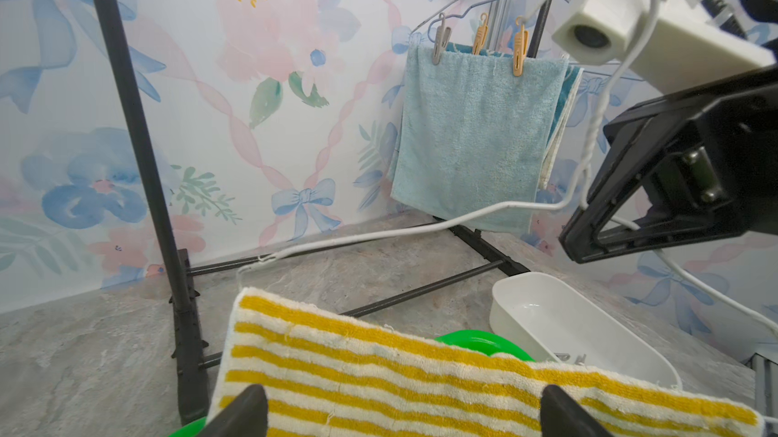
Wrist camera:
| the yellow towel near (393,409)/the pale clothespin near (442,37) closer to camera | yellow towel |
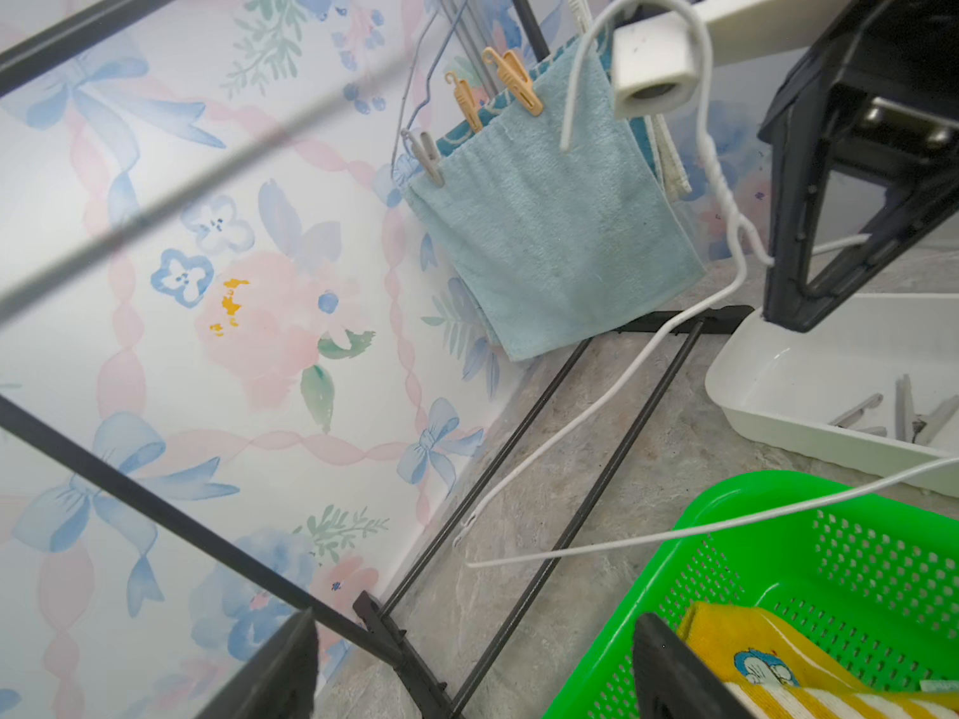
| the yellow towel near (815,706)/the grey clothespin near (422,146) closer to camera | yellow towel |
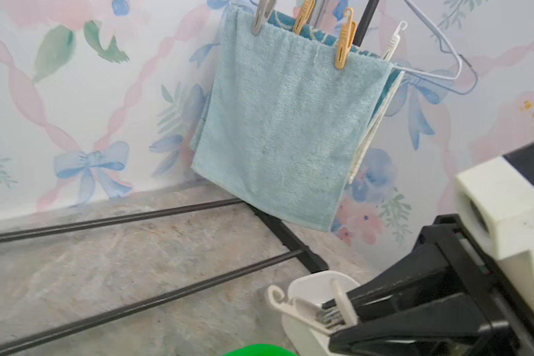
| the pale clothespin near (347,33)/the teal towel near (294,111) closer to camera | pale clothespin |
